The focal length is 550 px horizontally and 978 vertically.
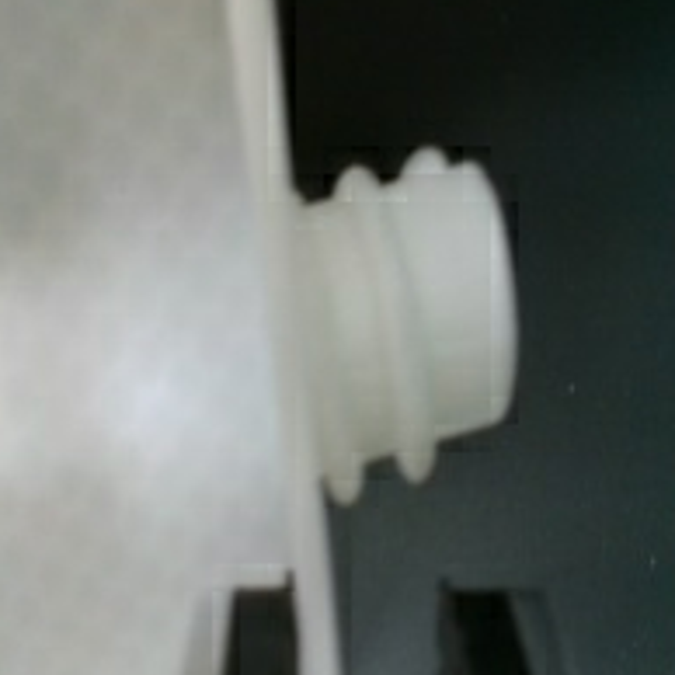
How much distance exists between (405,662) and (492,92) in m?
0.070

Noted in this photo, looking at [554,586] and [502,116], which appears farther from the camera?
[554,586]

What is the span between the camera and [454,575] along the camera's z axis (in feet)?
0.392

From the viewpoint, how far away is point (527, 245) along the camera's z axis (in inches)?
4.24

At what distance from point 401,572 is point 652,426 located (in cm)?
5.7

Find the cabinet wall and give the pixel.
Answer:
(109,335)

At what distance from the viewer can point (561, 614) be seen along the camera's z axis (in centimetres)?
12.5

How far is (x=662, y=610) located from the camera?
0.130 m

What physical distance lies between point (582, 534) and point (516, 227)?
1.72 inches

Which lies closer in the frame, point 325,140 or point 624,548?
point 325,140

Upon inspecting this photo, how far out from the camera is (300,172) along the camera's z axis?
0.340 ft

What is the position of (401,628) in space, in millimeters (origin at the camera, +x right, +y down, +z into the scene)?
(14, 35, 120)

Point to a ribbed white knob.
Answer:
[422, 318]

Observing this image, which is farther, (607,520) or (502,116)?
(607,520)

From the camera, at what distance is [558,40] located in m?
0.101

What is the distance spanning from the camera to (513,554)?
4.76 inches

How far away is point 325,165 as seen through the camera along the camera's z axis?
10.1cm

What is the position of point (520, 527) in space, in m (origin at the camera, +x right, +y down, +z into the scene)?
(0.039, 0.023, 0.120)
